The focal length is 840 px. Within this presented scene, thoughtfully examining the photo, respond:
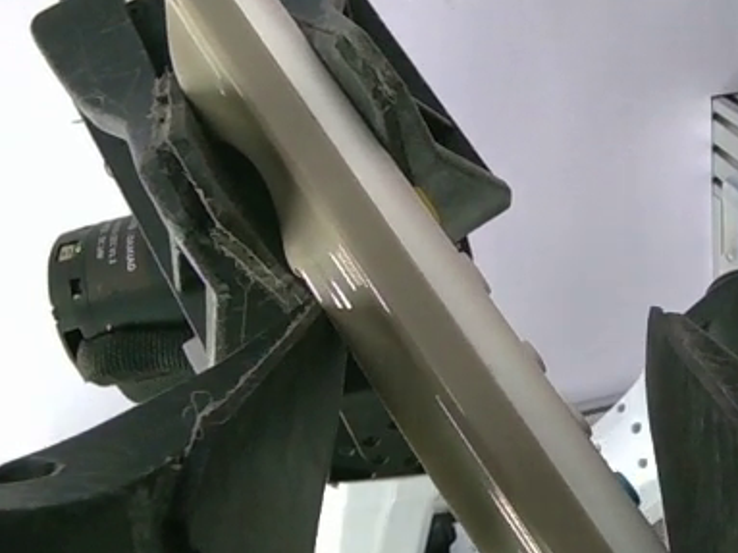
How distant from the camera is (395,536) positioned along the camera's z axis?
1.344ft

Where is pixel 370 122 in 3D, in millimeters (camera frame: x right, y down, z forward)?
(1, -23, 124)

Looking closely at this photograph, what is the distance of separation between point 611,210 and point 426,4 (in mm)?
240

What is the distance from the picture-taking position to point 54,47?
198mm

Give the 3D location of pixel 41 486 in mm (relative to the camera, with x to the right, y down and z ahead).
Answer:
(-25, 16, 72)

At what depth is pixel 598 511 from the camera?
0.100m

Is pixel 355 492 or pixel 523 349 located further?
pixel 355 492

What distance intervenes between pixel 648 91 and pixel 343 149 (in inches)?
23.32

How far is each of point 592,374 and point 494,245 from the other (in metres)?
0.177

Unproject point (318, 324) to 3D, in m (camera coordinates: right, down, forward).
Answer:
(-0.007, 0.007, 0.133)

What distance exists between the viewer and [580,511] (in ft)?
0.330

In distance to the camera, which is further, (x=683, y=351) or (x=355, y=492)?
(x=355, y=492)

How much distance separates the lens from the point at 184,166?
0.388 feet

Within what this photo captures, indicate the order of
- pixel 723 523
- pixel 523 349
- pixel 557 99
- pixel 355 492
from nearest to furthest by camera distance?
1. pixel 723 523
2. pixel 523 349
3. pixel 355 492
4. pixel 557 99

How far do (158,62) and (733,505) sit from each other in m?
0.147

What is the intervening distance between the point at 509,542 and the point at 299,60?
7.6 cm

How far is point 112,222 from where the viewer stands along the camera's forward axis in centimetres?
29.5

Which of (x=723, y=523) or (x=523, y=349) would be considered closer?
(x=723, y=523)

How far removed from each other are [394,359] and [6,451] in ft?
2.436

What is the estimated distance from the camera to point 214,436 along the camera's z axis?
3.51 inches

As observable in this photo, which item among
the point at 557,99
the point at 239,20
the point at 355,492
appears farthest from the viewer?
the point at 557,99

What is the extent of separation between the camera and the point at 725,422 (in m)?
0.089

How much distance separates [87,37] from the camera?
0.642 feet
